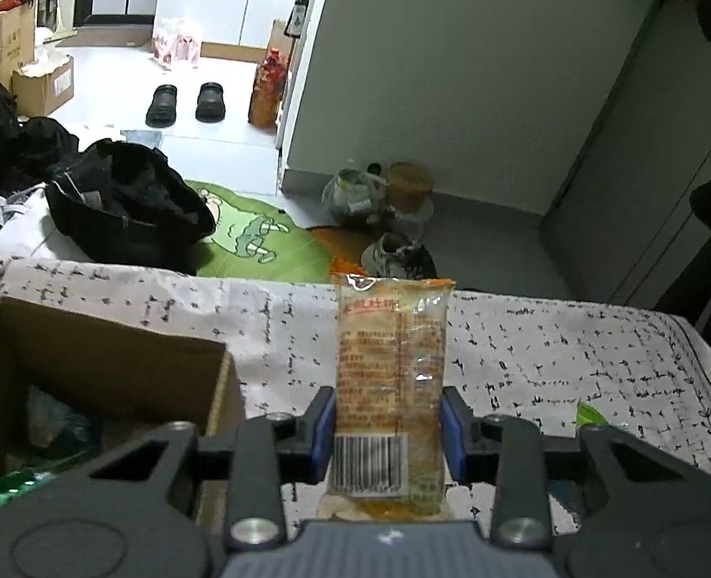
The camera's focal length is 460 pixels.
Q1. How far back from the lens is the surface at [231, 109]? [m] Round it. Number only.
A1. 1.70

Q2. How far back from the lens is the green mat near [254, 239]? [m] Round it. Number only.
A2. 1.16

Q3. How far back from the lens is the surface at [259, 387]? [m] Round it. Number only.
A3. 0.33

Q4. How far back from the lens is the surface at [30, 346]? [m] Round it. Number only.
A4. 0.23

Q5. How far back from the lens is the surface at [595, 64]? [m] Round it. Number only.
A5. 1.14

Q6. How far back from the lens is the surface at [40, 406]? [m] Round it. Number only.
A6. 0.23

